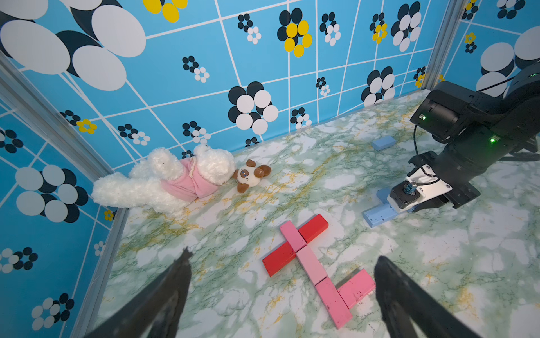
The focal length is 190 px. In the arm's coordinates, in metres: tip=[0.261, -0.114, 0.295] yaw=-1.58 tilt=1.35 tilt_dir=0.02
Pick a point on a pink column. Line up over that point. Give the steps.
Pink column: pixel (311, 265)
Where the gripper would land: below the image
Error right in the image ≈ 0.027 m
Error up in the image ≈ 0.111 m
Image right, in the arm's axes = (cos(yaw), sin(yaw)) = (cos(-1.58), sin(-1.58)) = (-0.009, -1.000)
Image up, in the arm's axes = (-sin(yaw), cos(yaw)) = (1.000, -0.009)
Move = error right × image right + error up × image up = 0.027 × (-0.009, -1.000) + 0.111 × (1.000, -0.009) = (0.111, -0.028) m
Target = tip + move = (0.261, -0.114) + (0.111, -0.028) = (0.372, -0.142) m
Length of the move = √(0.111² + (-0.028)²) = 0.114 m
Already lined up (within 0.02 m)? 0.114 ≥ 0.02, so no
